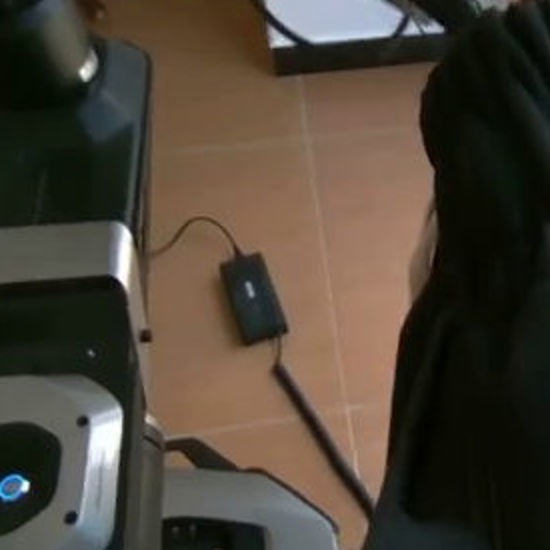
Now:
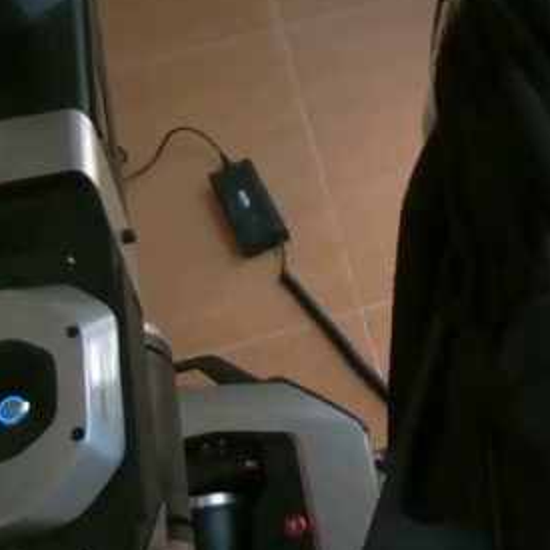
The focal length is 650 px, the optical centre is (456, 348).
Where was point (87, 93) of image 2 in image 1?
[131, 207]
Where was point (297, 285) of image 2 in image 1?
[288, 377]
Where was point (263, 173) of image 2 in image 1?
[271, 267]
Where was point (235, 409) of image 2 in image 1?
[210, 495]
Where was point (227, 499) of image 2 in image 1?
out of view
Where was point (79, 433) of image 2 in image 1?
[72, 517]
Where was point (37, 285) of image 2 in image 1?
[57, 373]
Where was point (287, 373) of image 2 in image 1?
[266, 464]
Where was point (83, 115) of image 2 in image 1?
[124, 226]
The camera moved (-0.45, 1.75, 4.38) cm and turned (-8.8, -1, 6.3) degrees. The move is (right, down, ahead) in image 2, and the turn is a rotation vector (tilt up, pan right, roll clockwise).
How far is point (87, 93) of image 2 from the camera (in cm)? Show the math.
Match in image 1: (131, 207)
Lens distortion: too large to triangulate
Estimated depth: about 42.4 cm
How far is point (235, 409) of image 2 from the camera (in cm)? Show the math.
Match in image 1: (210, 495)
Lens distortion: small
Without the rotation = (210, 495) rotated by (8.8, 1, -6.3) degrees = (241, 417)
Disparity in y = 417 - 409 = 8 px, too small to triangulate
Estimated depth: about 96.1 cm
